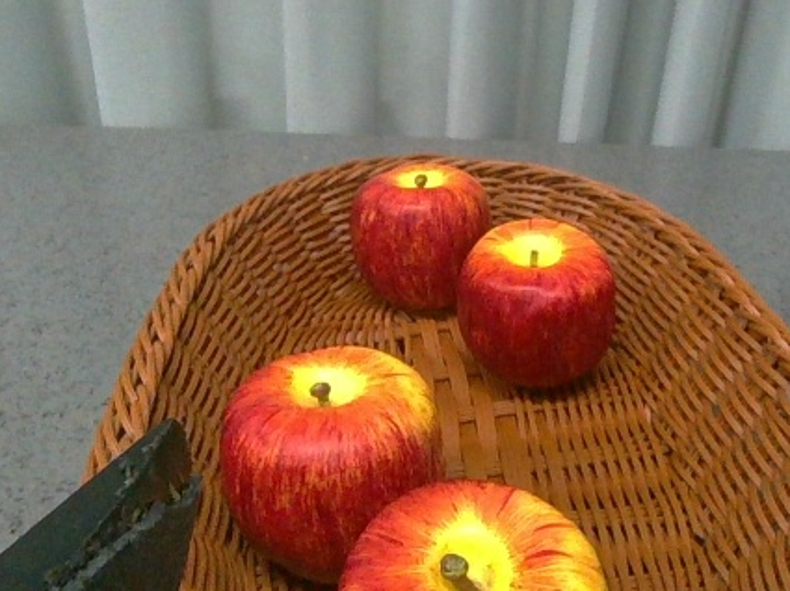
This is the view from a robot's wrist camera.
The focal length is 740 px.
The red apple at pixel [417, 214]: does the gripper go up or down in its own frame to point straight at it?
Down.
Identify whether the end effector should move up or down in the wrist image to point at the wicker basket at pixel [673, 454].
Down.
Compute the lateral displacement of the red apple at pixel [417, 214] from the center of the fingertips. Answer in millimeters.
Left by 9 mm.
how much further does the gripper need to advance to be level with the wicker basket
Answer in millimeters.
141 mm.
